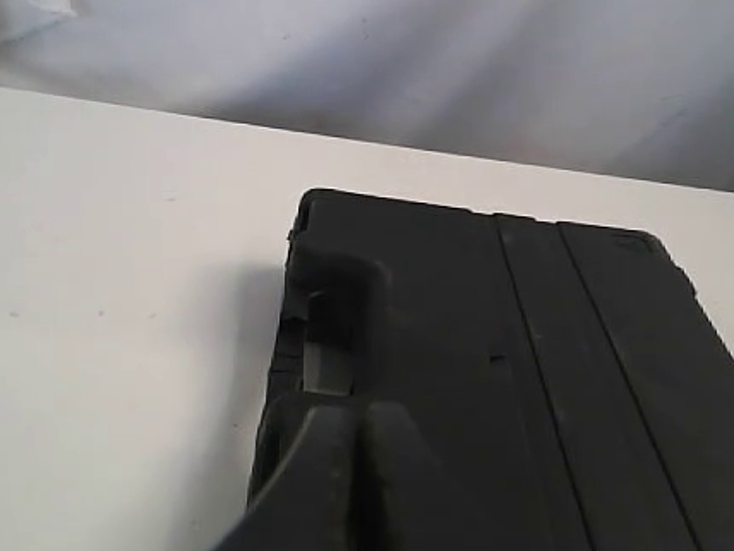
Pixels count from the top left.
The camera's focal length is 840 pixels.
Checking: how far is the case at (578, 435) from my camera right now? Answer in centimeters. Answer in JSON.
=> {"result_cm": 32.7}
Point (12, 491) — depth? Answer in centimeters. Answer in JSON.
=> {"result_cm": 33.6}
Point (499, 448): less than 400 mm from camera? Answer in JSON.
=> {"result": true}
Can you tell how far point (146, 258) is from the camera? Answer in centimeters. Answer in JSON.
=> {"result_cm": 49.3}
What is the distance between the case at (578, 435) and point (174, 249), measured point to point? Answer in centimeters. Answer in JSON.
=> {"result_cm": 27.7}
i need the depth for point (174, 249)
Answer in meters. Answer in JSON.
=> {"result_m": 0.505}
